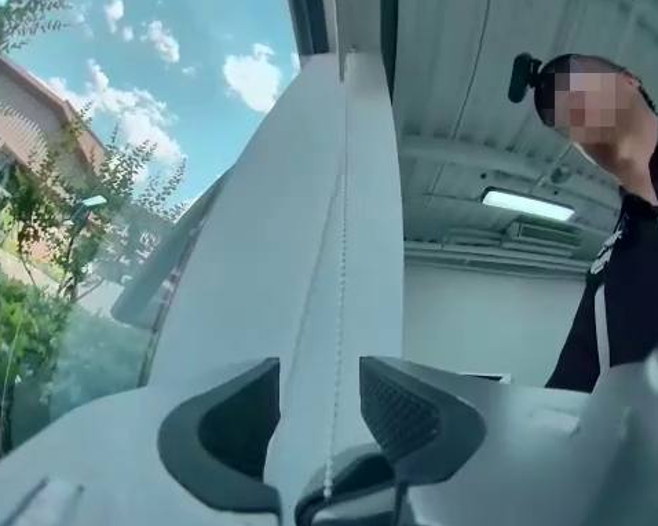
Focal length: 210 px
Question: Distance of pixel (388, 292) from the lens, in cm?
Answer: 26.6 cm

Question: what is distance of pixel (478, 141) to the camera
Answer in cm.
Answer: 140.4 cm

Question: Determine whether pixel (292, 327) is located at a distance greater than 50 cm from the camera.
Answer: no

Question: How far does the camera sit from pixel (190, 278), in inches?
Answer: 11.4 in

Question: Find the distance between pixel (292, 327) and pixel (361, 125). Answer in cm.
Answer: 46.5 cm

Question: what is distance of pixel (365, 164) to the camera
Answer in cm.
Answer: 37.5 cm

